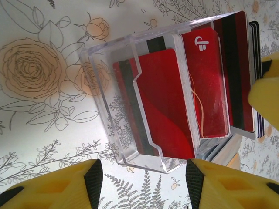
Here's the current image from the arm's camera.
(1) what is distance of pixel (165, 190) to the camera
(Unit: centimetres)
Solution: 19.7 cm.
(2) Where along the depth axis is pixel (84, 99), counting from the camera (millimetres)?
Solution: 134 mm.
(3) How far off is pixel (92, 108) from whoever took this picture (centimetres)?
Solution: 13.8 cm.
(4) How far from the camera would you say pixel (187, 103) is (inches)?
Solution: 4.6 in.
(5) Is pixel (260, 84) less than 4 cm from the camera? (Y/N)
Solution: N.
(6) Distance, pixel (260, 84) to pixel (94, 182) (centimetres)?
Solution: 10.2 cm.
